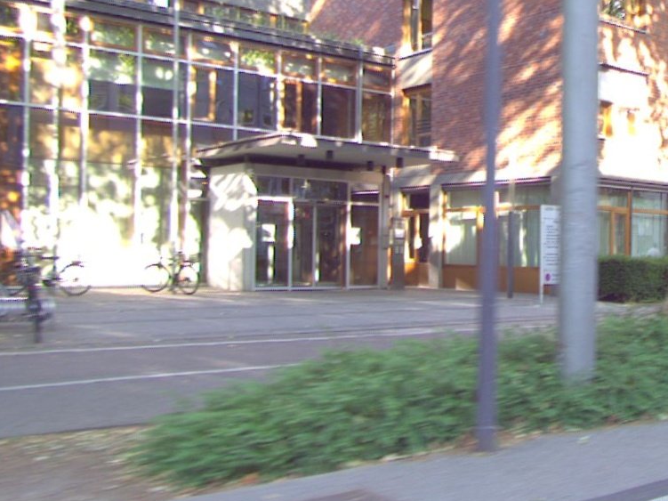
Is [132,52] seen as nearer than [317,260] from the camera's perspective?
Yes

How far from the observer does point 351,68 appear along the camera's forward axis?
2824cm

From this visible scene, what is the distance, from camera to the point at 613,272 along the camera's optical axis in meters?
20.8

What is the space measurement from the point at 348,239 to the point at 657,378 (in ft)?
61.5

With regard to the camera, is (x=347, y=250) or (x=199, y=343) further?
(x=347, y=250)

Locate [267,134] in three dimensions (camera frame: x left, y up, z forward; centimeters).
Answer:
(154, 263, 2150)

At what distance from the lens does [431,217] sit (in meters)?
26.9

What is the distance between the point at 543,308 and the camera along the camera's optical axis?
18.3 m

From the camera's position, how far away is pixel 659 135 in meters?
23.8

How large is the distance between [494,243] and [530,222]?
62.1 ft

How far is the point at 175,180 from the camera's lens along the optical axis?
89.4 ft

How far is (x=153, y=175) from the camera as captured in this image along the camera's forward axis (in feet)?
84.0

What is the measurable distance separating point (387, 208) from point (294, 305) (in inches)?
435

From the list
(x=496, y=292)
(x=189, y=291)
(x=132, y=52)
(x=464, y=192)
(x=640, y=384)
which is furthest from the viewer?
(x=464, y=192)

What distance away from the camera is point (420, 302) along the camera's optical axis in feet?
64.3

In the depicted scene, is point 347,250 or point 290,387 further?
point 347,250

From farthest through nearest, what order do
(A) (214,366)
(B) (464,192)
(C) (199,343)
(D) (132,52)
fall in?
1. (B) (464,192)
2. (D) (132,52)
3. (C) (199,343)
4. (A) (214,366)

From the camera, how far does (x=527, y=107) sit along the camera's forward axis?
76.6ft

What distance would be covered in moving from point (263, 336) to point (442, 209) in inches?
567

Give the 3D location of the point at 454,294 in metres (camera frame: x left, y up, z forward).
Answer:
(-2.97, -1.06, 21.68)

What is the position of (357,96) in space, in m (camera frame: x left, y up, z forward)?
(-0.77, 4.66, 28.03)

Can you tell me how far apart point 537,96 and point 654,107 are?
359cm

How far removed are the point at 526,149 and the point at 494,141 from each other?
1878 centimetres
